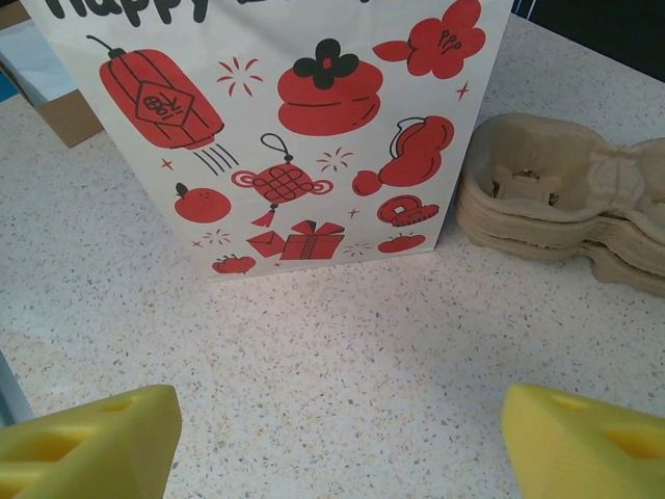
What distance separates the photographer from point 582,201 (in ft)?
0.970

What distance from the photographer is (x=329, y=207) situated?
0.292m

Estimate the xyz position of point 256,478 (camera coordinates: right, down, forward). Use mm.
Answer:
(-56, 161, 289)

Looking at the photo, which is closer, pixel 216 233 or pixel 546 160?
pixel 216 233

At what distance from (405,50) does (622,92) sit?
0.413 meters

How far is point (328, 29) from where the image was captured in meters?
0.181

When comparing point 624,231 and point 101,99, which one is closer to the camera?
point 101,99

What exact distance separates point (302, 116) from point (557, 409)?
0.611ft

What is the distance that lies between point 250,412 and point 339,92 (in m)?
0.239

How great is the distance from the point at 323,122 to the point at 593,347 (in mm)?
280

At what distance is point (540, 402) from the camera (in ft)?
0.257

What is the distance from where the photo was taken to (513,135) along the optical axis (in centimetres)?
33.3

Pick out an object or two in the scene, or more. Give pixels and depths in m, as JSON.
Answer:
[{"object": "red-and-white bag", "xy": [291, 125], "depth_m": 0.223}]

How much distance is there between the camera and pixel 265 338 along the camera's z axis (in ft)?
1.117

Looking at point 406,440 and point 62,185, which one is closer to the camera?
point 406,440

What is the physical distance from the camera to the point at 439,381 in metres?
0.318

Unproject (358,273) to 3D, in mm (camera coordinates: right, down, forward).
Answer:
(22, 18, 366)

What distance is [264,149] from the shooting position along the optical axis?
235 millimetres
